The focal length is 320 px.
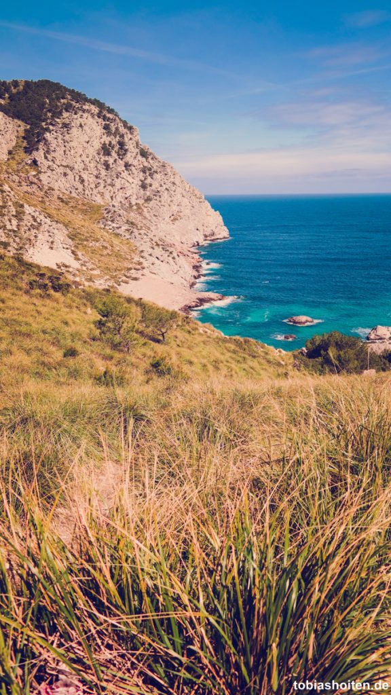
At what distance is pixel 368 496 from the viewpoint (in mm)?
2428

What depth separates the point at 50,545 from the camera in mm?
1950

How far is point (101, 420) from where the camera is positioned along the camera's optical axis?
5.51 metres

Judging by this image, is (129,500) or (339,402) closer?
(129,500)

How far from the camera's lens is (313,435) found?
133 inches

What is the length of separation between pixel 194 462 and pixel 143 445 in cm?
137

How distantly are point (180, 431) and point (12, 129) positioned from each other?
297 feet

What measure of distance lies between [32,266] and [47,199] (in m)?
42.7

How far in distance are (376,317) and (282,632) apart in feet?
189

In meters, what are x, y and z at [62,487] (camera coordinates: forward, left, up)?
(2.55, 1.07, -1.13)

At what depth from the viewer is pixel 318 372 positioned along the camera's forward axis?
25500 mm

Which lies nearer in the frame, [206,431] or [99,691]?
[99,691]

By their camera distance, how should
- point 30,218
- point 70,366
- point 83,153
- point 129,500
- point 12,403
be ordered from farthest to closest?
1. point 83,153
2. point 30,218
3. point 70,366
4. point 12,403
5. point 129,500

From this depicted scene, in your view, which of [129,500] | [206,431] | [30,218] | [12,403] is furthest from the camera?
[30,218]

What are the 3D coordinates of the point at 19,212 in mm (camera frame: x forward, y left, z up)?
(44969, 24992, 19117)

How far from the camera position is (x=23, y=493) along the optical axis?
2.25 metres

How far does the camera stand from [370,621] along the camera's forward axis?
1503 mm

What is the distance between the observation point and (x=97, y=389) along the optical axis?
755cm

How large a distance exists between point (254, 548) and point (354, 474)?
1331mm

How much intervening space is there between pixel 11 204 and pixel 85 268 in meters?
12.9

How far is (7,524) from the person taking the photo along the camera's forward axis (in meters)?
2.34

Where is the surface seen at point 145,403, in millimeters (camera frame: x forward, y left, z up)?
(6246, 983, -1104)

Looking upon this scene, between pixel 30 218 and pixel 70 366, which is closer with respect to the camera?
pixel 70 366
